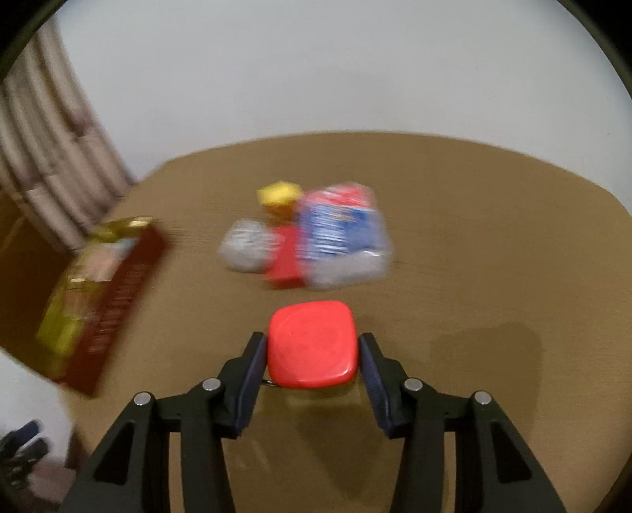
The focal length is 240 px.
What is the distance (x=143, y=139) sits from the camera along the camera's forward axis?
55.6 centimetres

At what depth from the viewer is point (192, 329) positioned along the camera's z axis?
0.181 meters

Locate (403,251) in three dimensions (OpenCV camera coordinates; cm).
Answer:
(7.0, -1.5, 18.2)

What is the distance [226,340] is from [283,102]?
0.419 metres

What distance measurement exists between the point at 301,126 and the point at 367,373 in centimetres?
44.7

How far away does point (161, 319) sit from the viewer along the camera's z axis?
7.66 inches

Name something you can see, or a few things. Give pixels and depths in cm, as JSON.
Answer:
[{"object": "blue label", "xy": [344, 237], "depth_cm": 17.3}, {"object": "red rounded-square case", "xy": [312, 343], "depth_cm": 10.9}, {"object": "yellow cube", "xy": [279, 197], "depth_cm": 22.7}, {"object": "grey striped cube", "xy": [247, 245], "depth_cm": 20.0}, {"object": "flat red block", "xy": [286, 261], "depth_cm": 19.2}]

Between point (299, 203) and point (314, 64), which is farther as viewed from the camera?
point (314, 64)

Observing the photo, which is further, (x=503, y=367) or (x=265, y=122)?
(x=265, y=122)

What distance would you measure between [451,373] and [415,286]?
0.066 metres

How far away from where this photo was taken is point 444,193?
0.214 meters

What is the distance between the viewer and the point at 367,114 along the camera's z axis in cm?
34.2

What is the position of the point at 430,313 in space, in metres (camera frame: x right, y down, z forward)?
(0.076, 0.028, 0.146)

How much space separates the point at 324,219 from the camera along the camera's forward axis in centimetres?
19.0

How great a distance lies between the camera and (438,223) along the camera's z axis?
0.191 meters

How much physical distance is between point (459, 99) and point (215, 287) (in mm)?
416

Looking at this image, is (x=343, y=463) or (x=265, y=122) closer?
(x=343, y=463)

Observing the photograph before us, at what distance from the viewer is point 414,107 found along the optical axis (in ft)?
0.977
